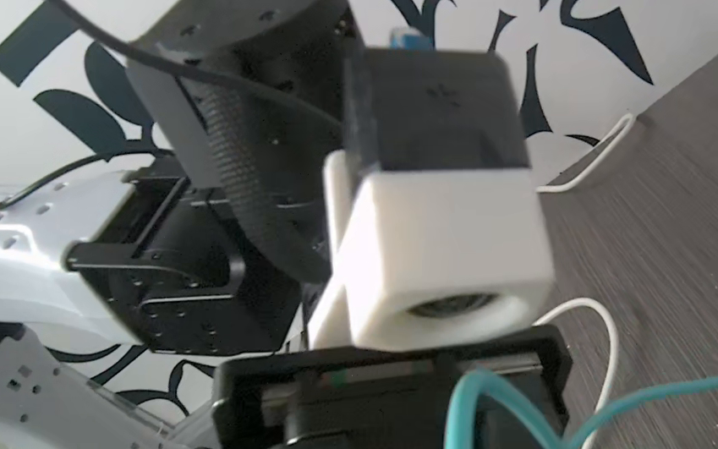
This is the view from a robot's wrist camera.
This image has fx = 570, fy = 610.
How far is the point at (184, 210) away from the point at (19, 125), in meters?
Somewhere around 0.546 m.
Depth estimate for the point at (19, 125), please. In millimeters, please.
729 mm or so.
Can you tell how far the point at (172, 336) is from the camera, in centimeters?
Roughly 26.9 cm from the viewpoint.
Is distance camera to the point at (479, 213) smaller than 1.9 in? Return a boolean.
false
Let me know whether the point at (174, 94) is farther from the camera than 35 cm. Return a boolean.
false
